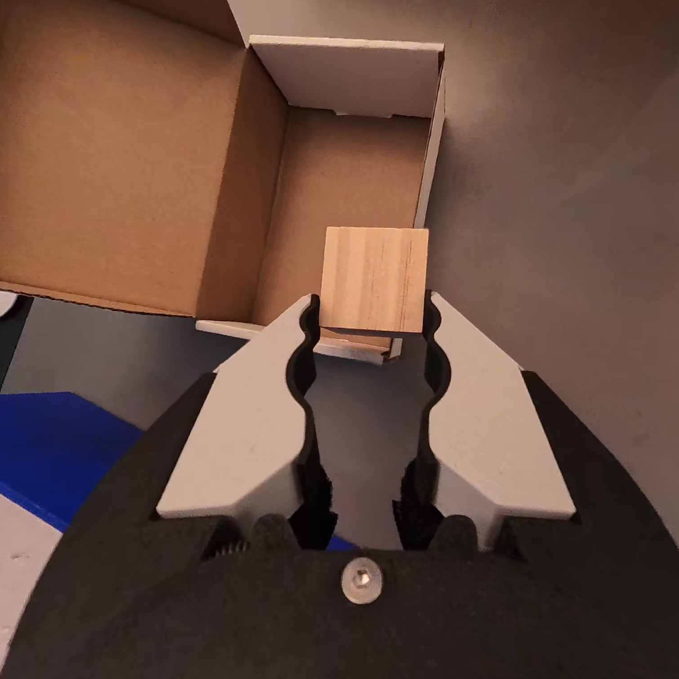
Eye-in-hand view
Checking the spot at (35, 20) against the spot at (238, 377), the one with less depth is the spot at (238, 377).
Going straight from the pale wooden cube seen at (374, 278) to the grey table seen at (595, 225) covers 15 cm.
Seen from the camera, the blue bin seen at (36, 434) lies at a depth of 22 cm.
